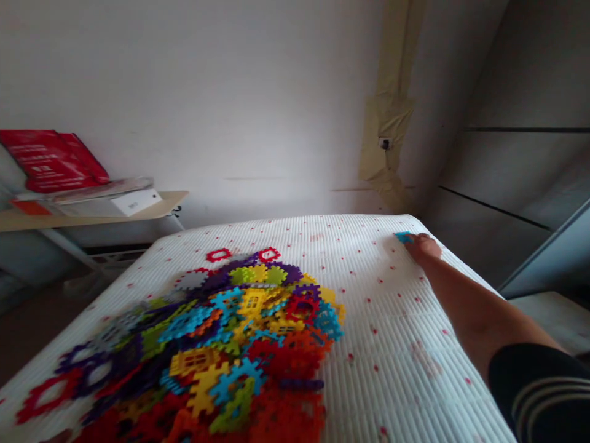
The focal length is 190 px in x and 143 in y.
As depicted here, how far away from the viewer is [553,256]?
59.5 cm

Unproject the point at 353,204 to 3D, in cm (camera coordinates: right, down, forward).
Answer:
(44.8, -17.3, 142.5)

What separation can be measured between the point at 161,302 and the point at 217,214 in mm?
1124

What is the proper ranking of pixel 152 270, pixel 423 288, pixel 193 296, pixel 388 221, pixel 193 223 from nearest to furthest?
pixel 423 288
pixel 193 296
pixel 152 270
pixel 388 221
pixel 193 223

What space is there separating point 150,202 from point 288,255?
40.22 inches

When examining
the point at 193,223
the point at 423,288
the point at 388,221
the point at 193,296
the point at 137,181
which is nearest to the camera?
the point at 423,288

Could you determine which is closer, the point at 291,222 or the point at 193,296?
the point at 193,296

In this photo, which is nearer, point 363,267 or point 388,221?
point 363,267

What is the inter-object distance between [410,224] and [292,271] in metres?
0.43

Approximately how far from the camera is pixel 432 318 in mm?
315

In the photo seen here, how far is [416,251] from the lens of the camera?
43.0 cm

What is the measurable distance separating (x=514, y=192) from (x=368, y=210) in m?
0.85

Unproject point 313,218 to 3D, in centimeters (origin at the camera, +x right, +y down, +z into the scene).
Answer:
(7.2, -1.7, 69.4)

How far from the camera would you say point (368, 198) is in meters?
1.39

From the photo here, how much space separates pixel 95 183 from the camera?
120.8 centimetres

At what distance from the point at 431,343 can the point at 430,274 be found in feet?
0.48

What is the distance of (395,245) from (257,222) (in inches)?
17.82

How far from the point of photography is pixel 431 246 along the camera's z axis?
0.42 meters

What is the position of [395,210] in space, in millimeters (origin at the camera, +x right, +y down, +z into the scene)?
(806, -114, 1430)

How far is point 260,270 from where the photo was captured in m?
0.45

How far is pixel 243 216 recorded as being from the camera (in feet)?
4.93

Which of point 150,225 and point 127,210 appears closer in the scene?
point 127,210

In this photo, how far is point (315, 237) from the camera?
23.08 inches
